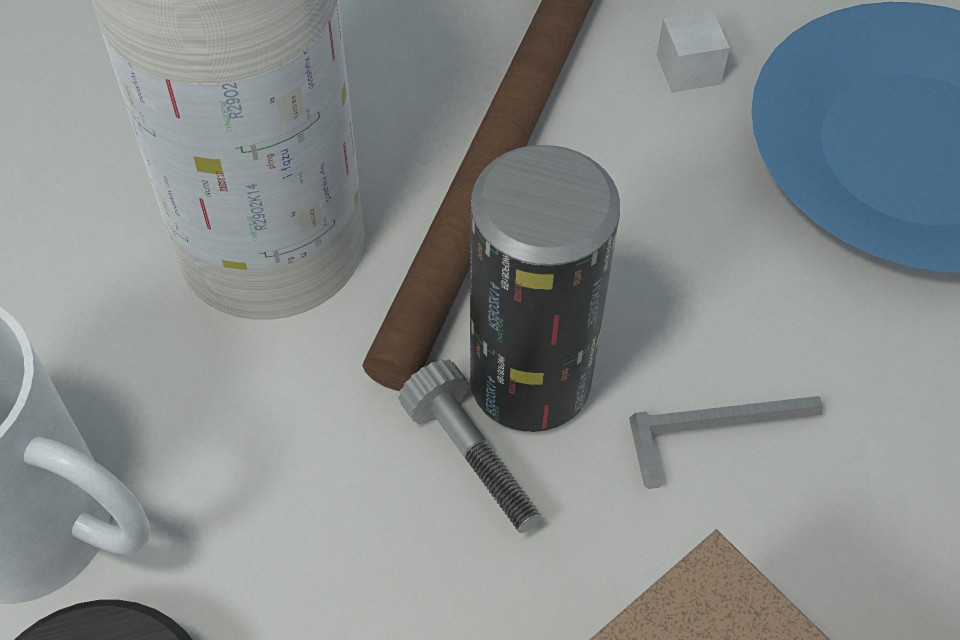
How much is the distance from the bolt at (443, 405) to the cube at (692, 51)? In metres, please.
about 0.230 m

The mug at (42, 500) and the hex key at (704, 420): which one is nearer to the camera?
the mug

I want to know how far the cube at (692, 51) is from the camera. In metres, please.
about 0.640 m

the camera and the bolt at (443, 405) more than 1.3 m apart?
nope

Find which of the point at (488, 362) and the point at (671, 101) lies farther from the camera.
the point at (671, 101)

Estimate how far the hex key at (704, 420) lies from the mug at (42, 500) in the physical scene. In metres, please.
about 0.268 m

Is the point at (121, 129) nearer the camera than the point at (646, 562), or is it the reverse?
the point at (646, 562)

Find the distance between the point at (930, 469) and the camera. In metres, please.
about 0.549 m

